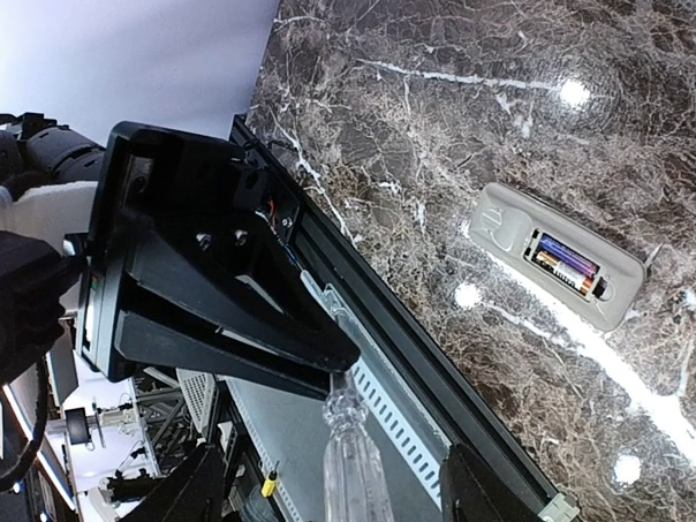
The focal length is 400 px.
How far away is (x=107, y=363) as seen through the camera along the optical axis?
4.93 inches

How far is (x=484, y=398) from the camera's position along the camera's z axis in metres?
0.299

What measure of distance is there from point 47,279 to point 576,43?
0.312 metres

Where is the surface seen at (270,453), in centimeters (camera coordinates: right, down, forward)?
(-13.7, 34.4, 64.0)

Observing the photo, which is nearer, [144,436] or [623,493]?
[623,493]

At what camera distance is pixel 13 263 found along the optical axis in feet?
0.235

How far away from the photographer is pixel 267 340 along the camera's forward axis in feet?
0.380

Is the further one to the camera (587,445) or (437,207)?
(437,207)

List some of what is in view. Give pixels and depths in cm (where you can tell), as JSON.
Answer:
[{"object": "clear handle", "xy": [355, 477]}, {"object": "batteries", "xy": [568, 265], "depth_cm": 22.4}]

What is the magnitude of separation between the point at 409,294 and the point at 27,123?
13.11 inches

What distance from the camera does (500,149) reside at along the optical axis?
277 millimetres

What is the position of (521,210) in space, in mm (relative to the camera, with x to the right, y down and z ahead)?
(117, -34, 247)

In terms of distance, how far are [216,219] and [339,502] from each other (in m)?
0.104

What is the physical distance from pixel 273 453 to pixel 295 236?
39.0 centimetres

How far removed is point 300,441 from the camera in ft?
1.789

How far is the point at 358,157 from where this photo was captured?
41.2cm

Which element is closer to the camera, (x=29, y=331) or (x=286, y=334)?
(x=29, y=331)

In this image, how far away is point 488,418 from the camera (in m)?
0.296
